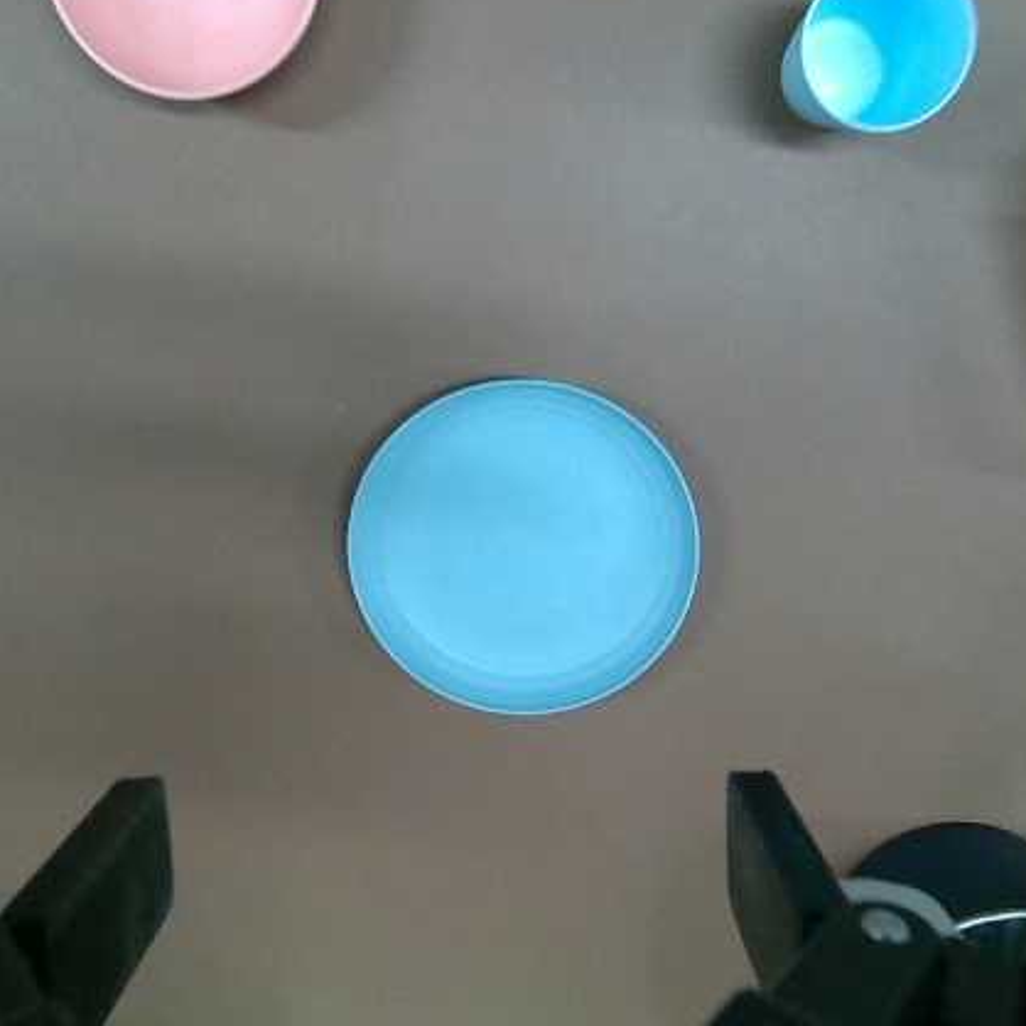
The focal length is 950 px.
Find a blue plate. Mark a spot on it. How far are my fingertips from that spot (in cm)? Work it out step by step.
Where the fingertips would meet: at (451, 786), depth ≈ 16.4 cm
Blue plate: at (521, 516), depth ≈ 55.6 cm
Ahead = object depth − fingertip depth = 55.6 − 16.4 = 39.2 cm
Right of the fingertips ≈ 1.5 cm
Down from the fingertips ≈ -1.5 cm
Distance = √(ahead² + right² + down²) = √(39.2² + 1.5² + (-1.5)²) = 39.3 cm
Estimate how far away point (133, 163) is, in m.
0.526
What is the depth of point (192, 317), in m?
0.542
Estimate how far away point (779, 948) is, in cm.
11.9
